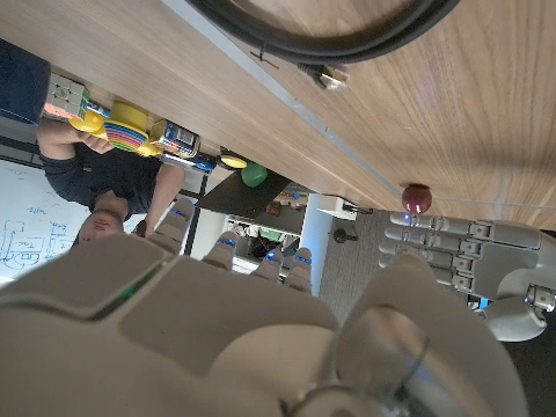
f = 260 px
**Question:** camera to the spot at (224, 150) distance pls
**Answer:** 673 millimeters

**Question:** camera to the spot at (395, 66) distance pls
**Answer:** 187 millimeters

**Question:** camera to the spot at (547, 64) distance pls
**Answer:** 146 millimeters

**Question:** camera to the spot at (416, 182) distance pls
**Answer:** 449 millimeters

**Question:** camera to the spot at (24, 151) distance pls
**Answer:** 1508 millimeters

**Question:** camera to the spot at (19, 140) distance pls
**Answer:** 1493 millimeters

